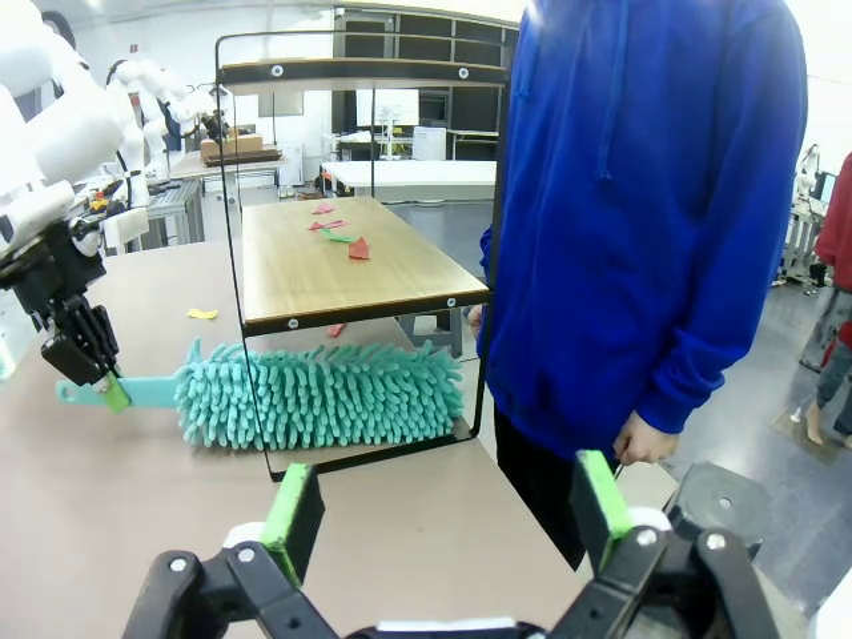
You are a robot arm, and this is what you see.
If the arm is centered on the fluffy teal microfibre duster at column 320, row 396 and needs to be centered on the blue hoodie at column 639, row 199, does it move right or left in the camera view?
right
Would a rightward swipe starting at the fluffy teal microfibre duster at column 320, row 396, as seen by the camera, head toward the blue hoodie at column 639, row 199?
yes
